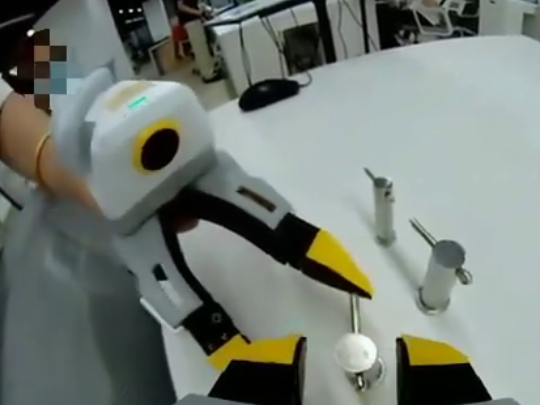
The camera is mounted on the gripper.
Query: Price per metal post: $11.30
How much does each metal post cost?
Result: $11.30
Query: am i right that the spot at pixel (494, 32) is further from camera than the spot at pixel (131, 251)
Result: yes
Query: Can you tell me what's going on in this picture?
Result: A white and grey gripper with yellow-tipped jaws is held over a white table with shiny metal posts, with an office in the background.
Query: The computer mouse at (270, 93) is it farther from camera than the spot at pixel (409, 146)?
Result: yes
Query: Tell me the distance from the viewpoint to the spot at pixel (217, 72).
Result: 3391 mm
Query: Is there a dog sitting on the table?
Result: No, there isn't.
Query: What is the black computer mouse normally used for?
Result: It is used to move a pointer and click on things on a computer screen.
